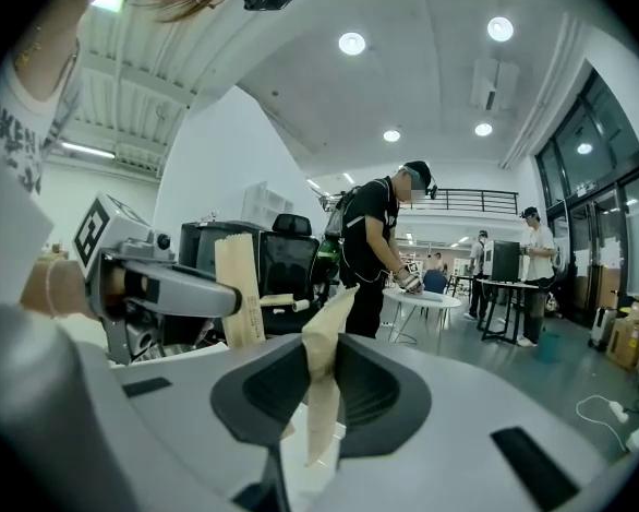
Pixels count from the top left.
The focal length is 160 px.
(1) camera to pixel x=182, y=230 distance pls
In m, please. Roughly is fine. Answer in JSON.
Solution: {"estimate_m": 1.4}
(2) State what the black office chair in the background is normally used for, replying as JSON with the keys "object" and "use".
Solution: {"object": "black office chair", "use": "sitting on, usually at a desk"}
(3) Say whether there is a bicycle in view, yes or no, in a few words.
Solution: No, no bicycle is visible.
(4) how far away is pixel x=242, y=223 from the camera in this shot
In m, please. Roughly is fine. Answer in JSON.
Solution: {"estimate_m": 1.3}
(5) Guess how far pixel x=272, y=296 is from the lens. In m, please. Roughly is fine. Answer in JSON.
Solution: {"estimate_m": 1.2}
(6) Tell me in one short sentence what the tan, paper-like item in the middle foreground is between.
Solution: It is between the two dark jaws of the gripper.
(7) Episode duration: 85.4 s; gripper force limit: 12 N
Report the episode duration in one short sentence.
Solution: The episode duration is 85.4 s.
